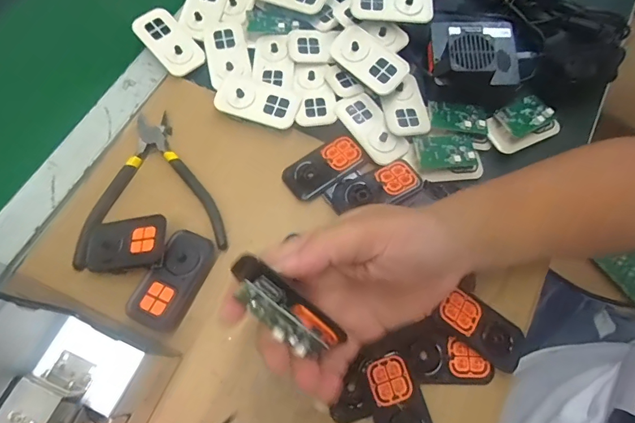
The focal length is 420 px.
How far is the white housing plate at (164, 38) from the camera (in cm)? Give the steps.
Edges: (144, 14), (194, 70)
Physical span ≈ 7.5 cm
Apparent span = √((194 − 144)² + (70 − 14)²) = 75 px
Depth = focal length × physical span ÷ apparent span = 420 × 7.5 ÷ 75 = 42.0 cm
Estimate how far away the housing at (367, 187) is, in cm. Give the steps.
Edges: (324, 198), (420, 177)
Physical span ≈ 8.4 cm
Apparent span = √((420 − 324)² + (198 − 177)²) = 98 px
Depth = focal length × physical span ÷ apparent span = 420 × 8.4 ÷ 98 = 36.0 cm
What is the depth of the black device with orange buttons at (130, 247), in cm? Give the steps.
Edges: (85, 251), (165, 240)
Physical span ≈ 6.4 cm
Apparent span = √((165 − 85)² + (251 − 240)²) = 81 px
Depth = focal length × physical span ÷ apparent span = 420 × 6.4 ÷ 81 = 33.2 cm
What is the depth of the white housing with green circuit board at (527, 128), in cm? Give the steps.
Edges: (488, 138), (553, 109)
Physical span ≈ 6.7 cm
Apparent span = √((553 − 488)² + (138 − 109)²) = 71 px
Depth = focal length × physical span ÷ apparent span = 420 × 6.7 ÷ 71 = 39.6 cm
